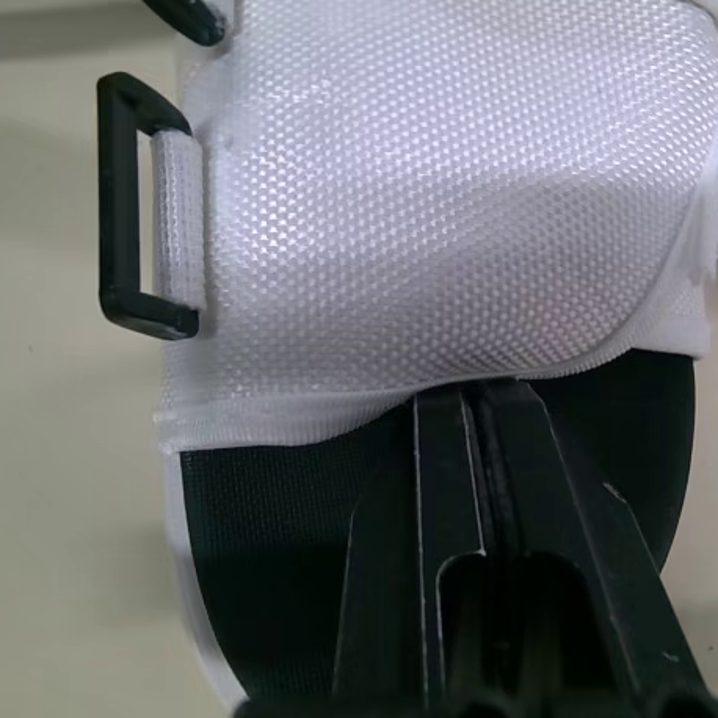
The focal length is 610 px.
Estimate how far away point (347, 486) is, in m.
0.093
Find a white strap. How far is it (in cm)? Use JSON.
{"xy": [177, 154], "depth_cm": 8.1}
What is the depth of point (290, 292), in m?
0.082
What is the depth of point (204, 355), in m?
0.086
